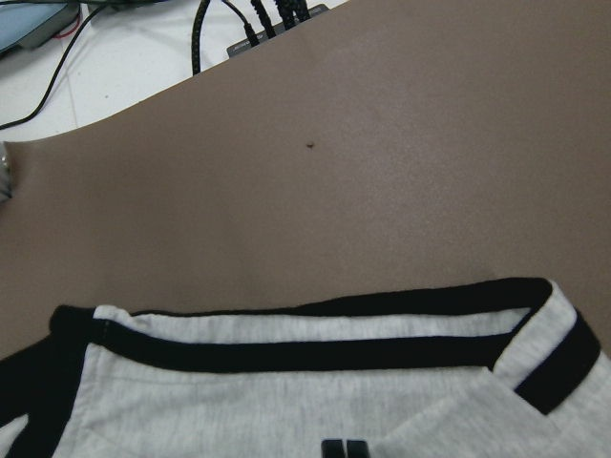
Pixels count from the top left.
Checking: how far is the point at (585, 41) from my camera right now? Give it in metres.
Answer: approximately 0.21 m
Which lies at the greater depth: the point at (386, 322) or the point at (117, 136)?
Answer: the point at (117, 136)
Let me know the depth of the point at (301, 292). Give it in metres.
Answer: approximately 0.19 m
Less than 0.35 m from the camera: is that where the point at (210, 276) is?
Answer: yes
